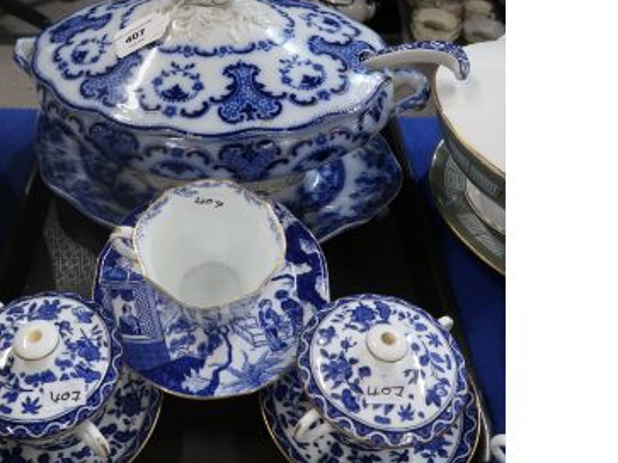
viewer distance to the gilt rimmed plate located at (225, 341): 67.9 cm
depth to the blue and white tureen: 72.1 cm
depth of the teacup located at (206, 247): 74.5 cm
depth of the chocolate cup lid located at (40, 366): 63.1 cm
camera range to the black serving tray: 70.4 cm
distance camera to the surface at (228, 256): 74.6 cm
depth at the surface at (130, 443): 67.1 cm
